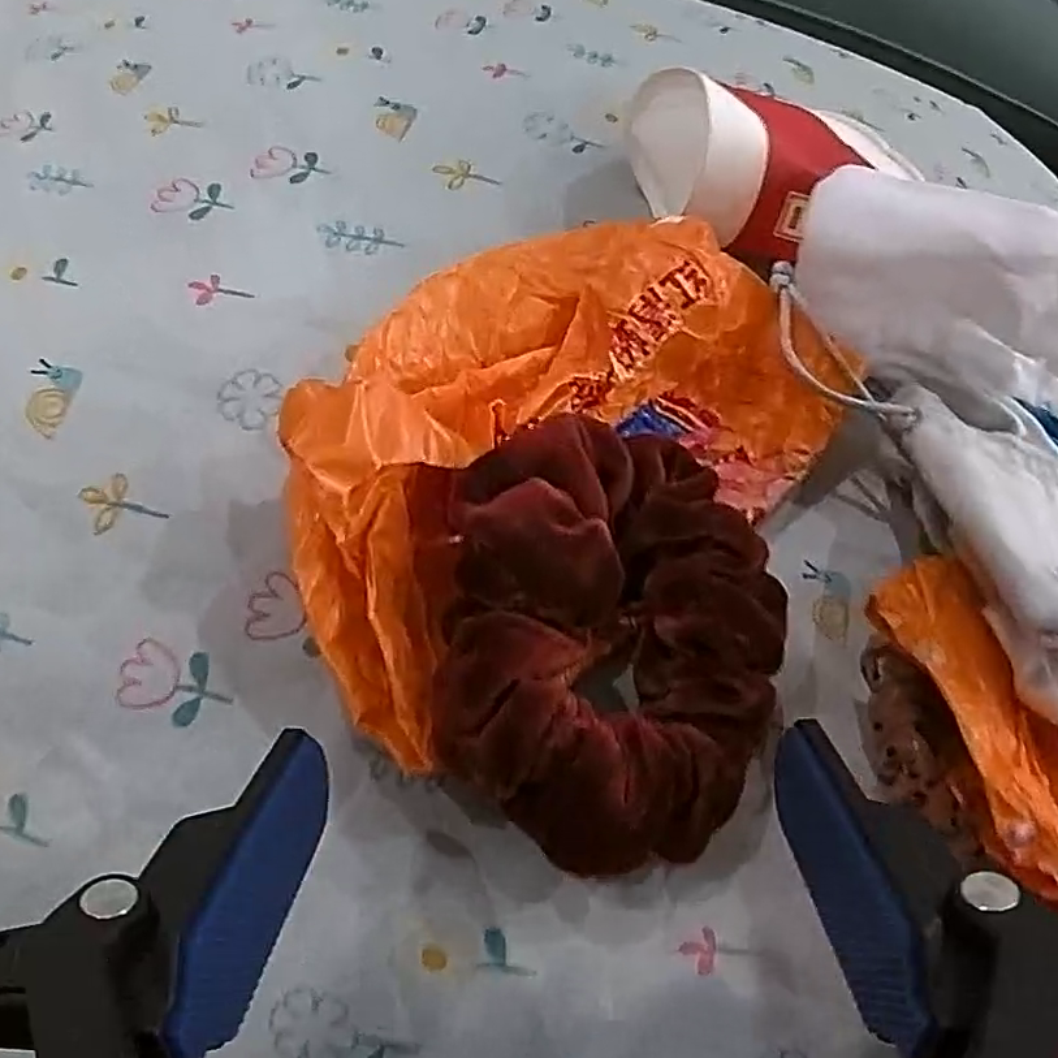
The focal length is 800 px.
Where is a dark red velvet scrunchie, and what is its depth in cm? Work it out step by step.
Pixel: (597, 548)
Edge pixels: (589, 875), (629, 437)
Apparent span = √((629 - 589)² + (875 - 437)²) = 440 px
True span ≈ 8.3 cm
Distance from the camera = focal length · true span / apparent span = 800 · 8.3 / 440 = 15.1 cm
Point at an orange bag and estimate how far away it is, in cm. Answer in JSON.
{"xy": [626, 324], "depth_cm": 17.8}
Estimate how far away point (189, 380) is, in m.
0.174
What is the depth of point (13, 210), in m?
0.182
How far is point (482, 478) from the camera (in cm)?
14.5
